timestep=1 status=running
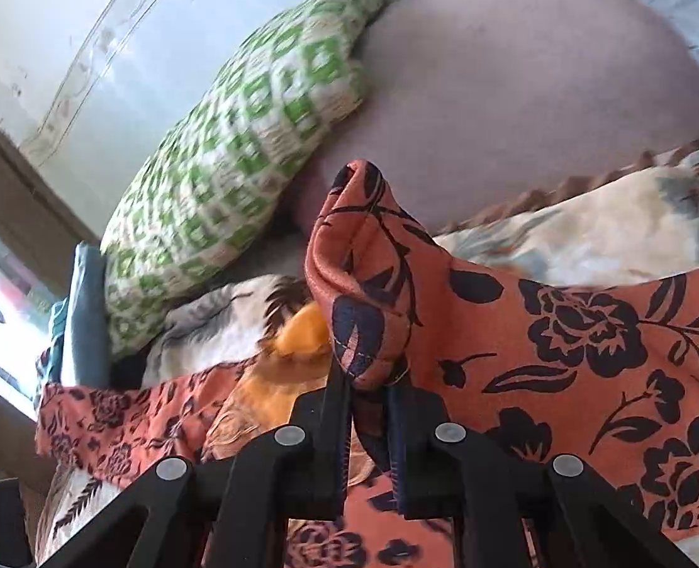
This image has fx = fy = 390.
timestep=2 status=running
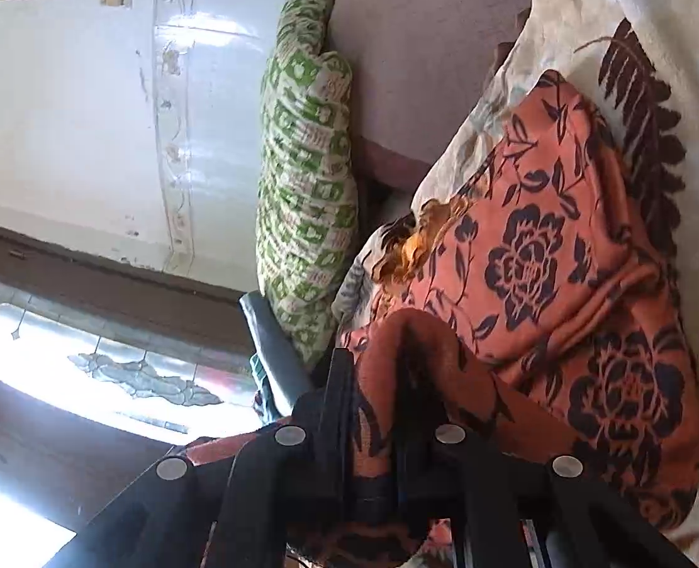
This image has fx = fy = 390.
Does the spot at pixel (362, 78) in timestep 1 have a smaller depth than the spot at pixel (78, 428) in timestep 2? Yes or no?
yes
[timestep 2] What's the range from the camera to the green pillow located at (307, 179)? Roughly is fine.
around 50cm
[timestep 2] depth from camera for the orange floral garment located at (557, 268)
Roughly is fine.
around 19cm
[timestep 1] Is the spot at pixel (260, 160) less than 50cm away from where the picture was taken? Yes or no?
yes
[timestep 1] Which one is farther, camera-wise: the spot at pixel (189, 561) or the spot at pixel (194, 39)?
the spot at pixel (194, 39)
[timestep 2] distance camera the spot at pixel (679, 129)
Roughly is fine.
around 13cm
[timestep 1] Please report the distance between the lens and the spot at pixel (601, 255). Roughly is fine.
around 25cm
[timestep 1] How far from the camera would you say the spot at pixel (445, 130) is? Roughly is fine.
around 35cm
